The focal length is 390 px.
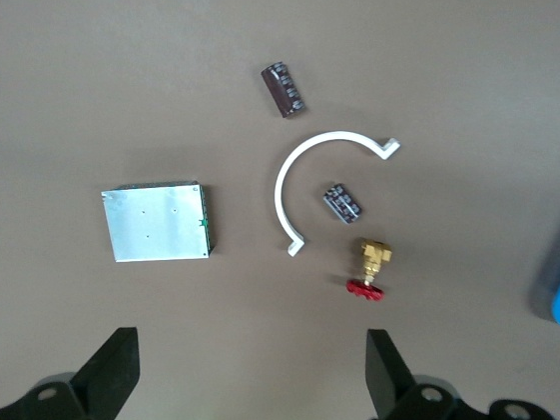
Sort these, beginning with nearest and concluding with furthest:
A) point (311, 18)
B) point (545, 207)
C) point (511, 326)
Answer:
point (311, 18)
point (545, 207)
point (511, 326)

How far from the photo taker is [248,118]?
49.4 cm

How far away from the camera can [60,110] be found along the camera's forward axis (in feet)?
1.649

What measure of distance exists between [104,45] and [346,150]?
334 millimetres

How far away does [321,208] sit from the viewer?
52.1 cm

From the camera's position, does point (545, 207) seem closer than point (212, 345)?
Yes

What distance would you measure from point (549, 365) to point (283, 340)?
0.388 m

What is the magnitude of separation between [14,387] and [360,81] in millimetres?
714

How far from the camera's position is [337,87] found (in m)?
0.478

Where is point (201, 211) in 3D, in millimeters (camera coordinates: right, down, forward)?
(-101, 2, 494)

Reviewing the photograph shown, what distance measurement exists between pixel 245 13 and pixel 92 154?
10.71 inches

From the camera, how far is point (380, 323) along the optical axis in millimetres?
562

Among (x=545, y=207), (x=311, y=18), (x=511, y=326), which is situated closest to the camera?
(x=311, y=18)

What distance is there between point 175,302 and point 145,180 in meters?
0.185

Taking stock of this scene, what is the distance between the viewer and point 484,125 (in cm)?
48.0

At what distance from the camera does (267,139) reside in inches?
19.69

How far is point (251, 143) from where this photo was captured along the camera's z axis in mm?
503

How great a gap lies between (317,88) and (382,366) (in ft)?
1.334

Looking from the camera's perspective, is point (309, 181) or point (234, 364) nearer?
point (309, 181)

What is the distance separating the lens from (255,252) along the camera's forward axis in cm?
54.3

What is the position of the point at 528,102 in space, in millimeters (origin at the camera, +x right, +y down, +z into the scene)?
(304, -131, 470)

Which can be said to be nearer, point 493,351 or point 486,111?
point 486,111

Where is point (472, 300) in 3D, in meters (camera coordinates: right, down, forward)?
(0.271, 0.127, 0.545)
